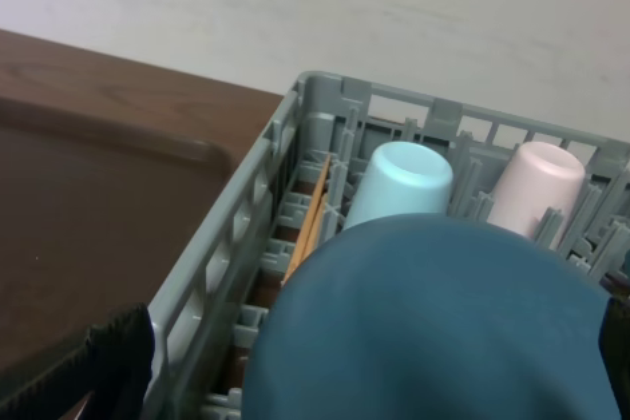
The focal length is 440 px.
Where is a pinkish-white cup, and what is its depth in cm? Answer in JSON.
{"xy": [539, 183], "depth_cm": 33.9}
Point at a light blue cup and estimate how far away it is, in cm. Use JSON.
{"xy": [405, 185], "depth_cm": 27.3}
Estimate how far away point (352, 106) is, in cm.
44.4
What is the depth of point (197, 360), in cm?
20.3
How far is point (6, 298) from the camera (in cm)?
25.6
